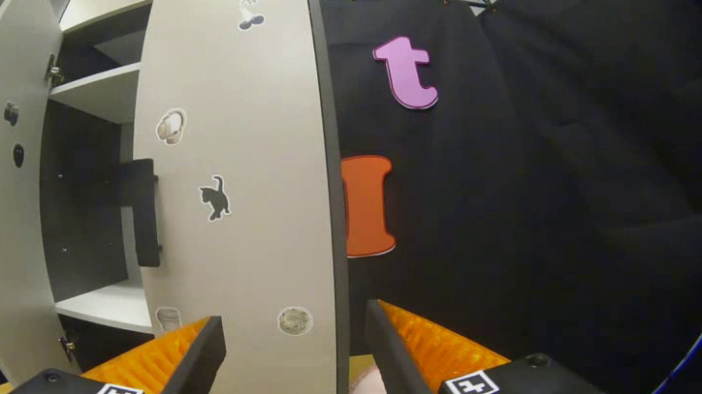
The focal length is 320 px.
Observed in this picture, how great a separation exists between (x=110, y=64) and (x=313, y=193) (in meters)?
0.661

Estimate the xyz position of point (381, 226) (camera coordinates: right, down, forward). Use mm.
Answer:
(86, 91, 850)

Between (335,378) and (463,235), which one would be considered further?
(463,235)

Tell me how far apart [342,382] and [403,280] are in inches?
21.59

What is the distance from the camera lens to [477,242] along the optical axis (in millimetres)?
916

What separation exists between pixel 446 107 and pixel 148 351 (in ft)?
3.189

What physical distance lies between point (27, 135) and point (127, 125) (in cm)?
35.0

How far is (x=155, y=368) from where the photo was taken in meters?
0.080

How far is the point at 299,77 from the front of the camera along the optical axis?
1.144 ft

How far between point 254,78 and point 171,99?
11.3cm

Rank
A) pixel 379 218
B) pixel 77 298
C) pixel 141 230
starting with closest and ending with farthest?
pixel 141 230 < pixel 77 298 < pixel 379 218

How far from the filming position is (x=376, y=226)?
847mm

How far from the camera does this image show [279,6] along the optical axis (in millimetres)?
349

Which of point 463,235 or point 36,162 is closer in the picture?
point 36,162

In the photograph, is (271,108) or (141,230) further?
(271,108)

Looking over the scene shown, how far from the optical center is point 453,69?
910 mm

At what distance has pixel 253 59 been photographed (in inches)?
13.43

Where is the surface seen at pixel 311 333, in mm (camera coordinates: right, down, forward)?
(-40, 189, 342)

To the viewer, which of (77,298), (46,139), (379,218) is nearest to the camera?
(46,139)

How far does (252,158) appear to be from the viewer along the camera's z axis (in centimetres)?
33.7

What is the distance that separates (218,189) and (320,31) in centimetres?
26.9

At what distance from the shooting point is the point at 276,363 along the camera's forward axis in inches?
13.24

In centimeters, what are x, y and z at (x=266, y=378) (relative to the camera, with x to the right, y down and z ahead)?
(-9.6, 27.5, 33.5)
